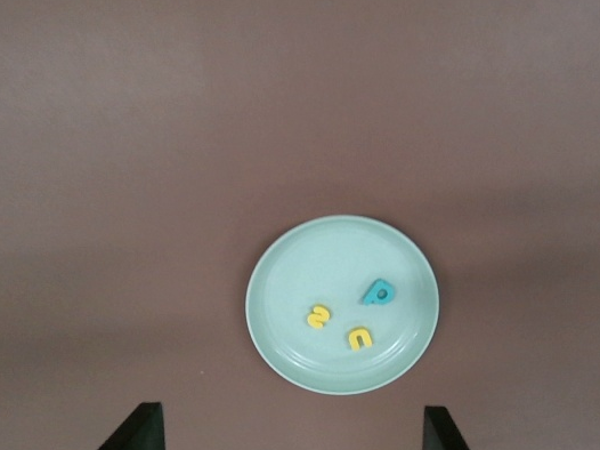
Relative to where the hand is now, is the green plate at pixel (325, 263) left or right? Right
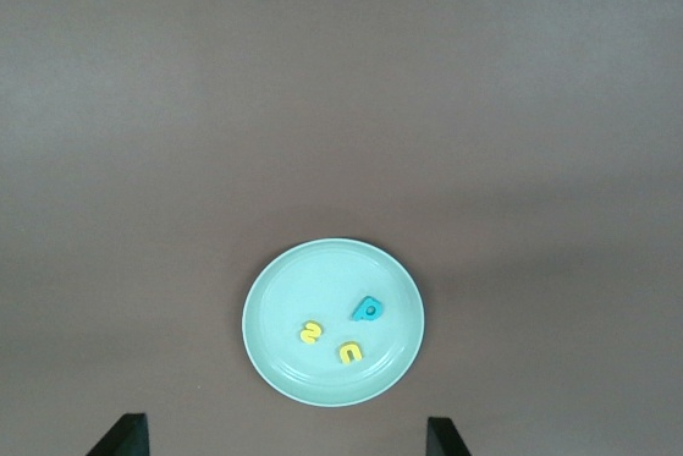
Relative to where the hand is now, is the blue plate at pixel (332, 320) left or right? Right
